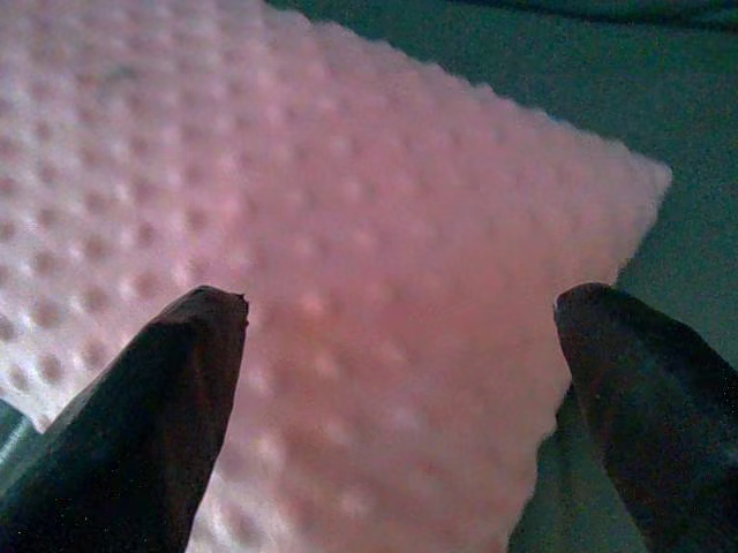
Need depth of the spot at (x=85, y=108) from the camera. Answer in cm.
14.5 centimetres or so.
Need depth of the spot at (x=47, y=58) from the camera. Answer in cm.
15.1 centimetres or so.
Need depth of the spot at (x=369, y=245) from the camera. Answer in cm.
13.0 centimetres or so.
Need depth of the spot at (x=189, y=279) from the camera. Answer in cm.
12.3 centimetres or so.
